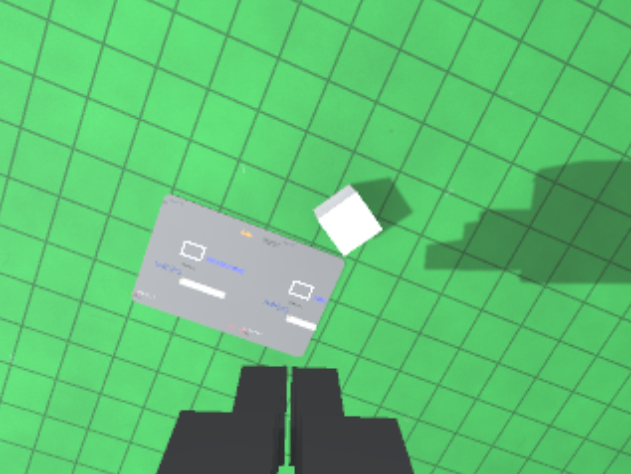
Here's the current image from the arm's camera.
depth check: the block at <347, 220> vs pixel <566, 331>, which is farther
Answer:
Pixel <566, 331>, I'd say.
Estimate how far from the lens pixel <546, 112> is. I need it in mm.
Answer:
That's 213 mm.
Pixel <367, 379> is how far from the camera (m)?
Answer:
Around 0.241 m.
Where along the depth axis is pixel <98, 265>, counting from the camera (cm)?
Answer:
The camera is 21.3 cm from pixel <98, 265>.
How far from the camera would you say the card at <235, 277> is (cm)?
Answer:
It's 21.9 cm away.
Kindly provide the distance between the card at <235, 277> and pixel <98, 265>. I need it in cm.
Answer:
Roughly 6.2 cm in a straight line.
